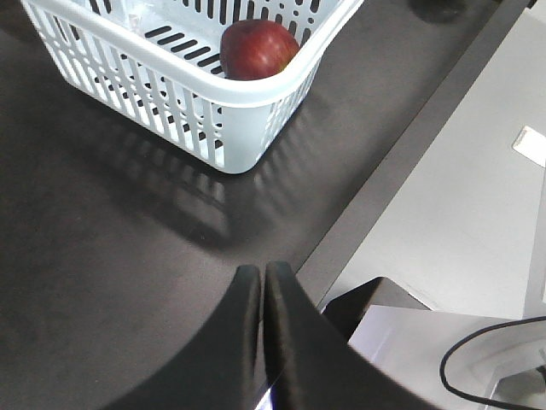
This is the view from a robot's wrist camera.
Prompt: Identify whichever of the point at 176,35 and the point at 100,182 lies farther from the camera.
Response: The point at 176,35.

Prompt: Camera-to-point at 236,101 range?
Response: 270 mm.

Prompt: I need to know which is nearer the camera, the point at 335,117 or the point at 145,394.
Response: The point at 145,394.

